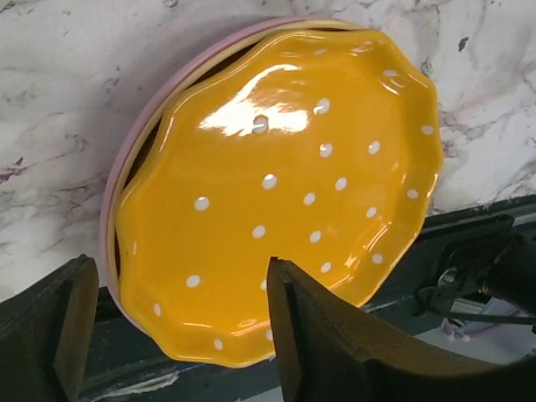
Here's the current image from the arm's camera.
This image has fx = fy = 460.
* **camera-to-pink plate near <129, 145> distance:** 7.6 inches
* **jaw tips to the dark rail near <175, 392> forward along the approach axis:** 1.2 inches
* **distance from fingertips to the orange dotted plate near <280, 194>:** 4.3 inches
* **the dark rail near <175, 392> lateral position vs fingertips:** left by 0.5 inches
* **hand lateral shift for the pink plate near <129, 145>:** left by 1.0 inches
